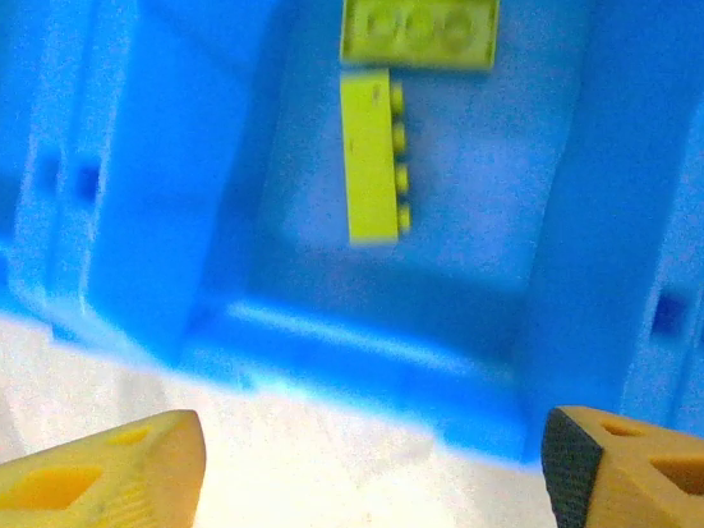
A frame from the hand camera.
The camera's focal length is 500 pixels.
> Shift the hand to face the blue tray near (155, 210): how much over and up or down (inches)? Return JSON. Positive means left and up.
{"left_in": 2.6, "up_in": 0.6}
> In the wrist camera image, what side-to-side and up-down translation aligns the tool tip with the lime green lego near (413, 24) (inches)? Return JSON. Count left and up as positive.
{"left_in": -0.7, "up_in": 2.5}
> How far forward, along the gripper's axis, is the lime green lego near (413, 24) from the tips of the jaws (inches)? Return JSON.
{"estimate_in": 6.4}
